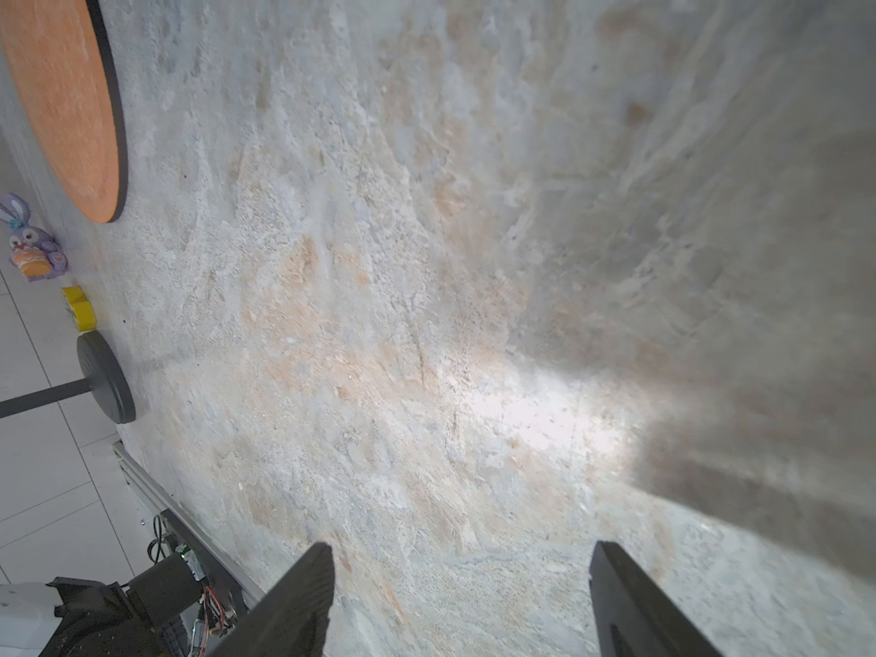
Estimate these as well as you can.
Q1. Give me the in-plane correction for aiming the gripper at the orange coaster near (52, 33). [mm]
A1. left 280 / up 150

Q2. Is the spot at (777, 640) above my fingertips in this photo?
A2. no

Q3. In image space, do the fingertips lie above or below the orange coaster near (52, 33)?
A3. below

